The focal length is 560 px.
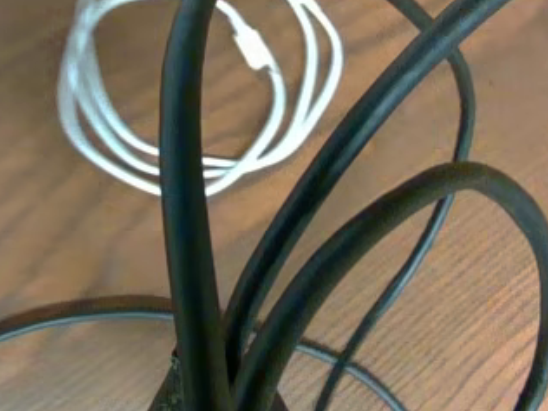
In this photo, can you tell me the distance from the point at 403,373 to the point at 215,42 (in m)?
0.177

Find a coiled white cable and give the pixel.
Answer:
[78,106]

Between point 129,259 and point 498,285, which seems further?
point 498,285

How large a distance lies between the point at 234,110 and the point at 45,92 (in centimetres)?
8.4

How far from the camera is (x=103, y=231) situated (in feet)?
0.766

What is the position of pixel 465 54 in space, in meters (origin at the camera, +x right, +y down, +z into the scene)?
(0.097, -0.078, 0.303)

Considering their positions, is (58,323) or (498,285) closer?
(58,323)

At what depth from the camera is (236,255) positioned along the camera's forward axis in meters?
0.250

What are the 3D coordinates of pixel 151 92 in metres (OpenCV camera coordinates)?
(-0.055, -0.050, 0.246)

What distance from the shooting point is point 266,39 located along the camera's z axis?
268 mm

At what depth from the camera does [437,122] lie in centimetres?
29.4

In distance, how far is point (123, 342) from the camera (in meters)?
0.230

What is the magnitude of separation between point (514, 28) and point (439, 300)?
15.2 cm

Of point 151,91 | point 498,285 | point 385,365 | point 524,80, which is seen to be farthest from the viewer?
point 524,80

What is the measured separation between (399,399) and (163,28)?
20.2cm

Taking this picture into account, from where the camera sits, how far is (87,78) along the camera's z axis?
0.236m

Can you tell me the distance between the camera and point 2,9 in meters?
0.231

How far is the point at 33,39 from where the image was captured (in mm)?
233
